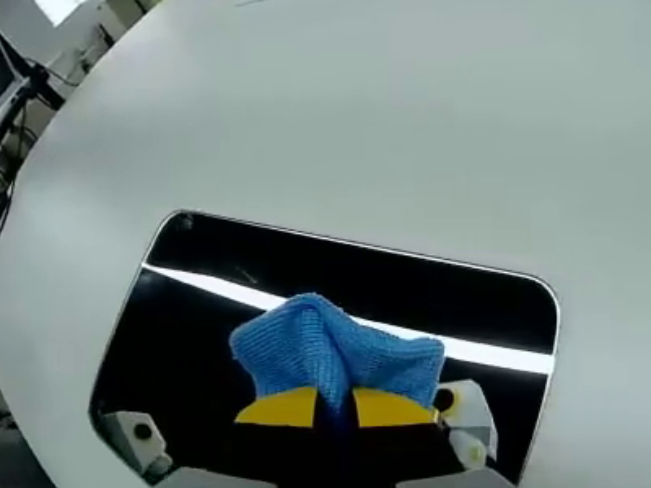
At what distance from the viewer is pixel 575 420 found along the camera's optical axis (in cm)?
9.9

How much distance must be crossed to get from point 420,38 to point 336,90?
0.290 feet

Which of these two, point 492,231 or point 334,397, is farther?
point 492,231

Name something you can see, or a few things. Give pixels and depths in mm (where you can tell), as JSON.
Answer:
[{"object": "mirror", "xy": [266, 305]}, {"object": "white bench", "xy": [428, 85], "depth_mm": 203}]

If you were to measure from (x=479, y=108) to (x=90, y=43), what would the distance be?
4897mm

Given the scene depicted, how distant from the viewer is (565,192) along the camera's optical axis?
0.468ft

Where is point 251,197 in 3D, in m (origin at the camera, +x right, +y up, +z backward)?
(-0.045, 0.028, -0.203)

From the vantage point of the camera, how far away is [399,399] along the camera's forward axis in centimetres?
9.9

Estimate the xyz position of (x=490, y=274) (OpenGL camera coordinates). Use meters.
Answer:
(0.070, -0.013, -0.133)

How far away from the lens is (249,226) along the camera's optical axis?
0.185 meters

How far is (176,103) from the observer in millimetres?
299

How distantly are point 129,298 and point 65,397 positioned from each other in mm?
105

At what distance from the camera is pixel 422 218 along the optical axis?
0.162m

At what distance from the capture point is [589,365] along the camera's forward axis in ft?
0.349

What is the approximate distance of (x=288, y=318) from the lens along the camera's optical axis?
0.119m

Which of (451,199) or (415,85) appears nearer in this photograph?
(451,199)

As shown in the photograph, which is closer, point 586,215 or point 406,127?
point 586,215

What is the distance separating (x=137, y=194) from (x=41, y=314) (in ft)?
0.507
